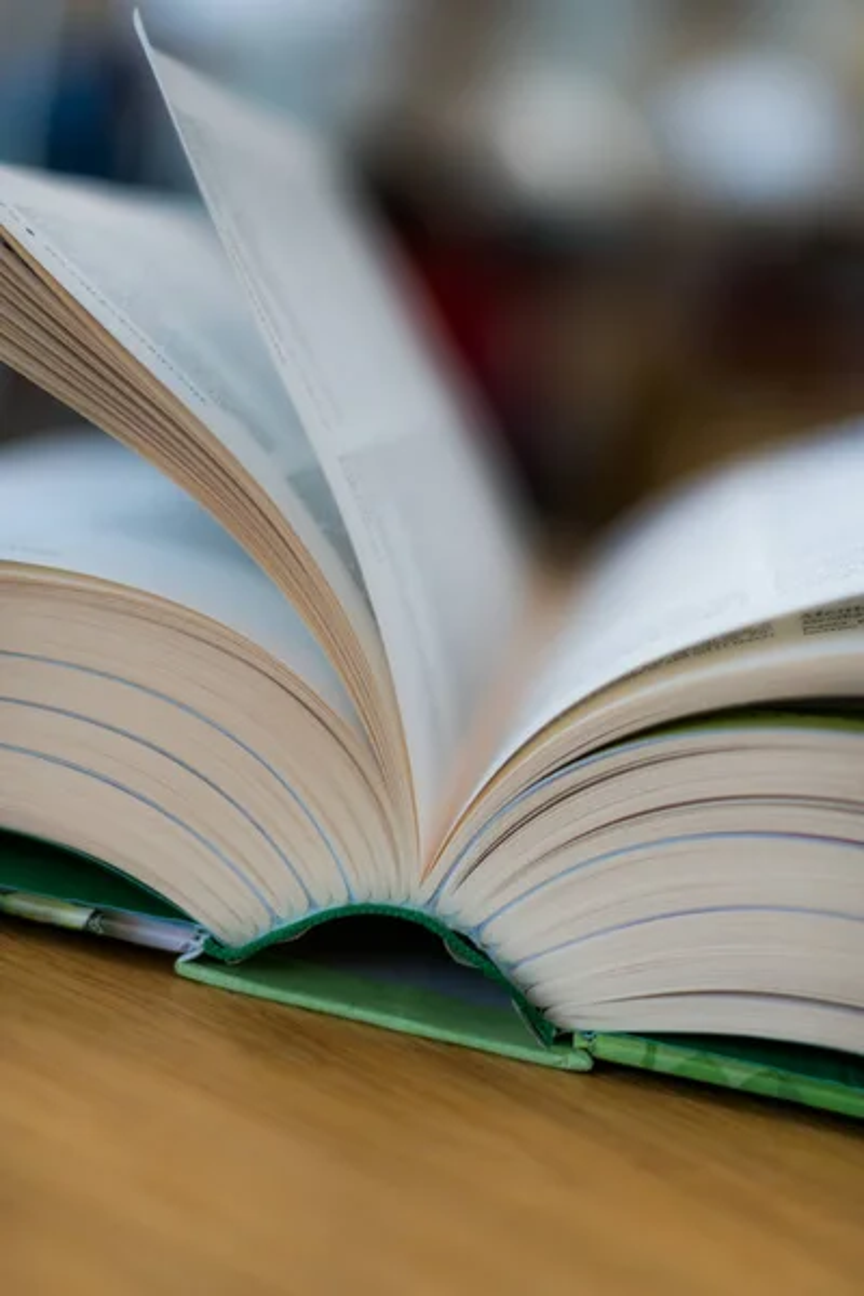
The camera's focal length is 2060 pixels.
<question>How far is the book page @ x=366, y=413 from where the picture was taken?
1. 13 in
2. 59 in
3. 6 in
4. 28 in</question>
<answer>1. 13 in</answer>
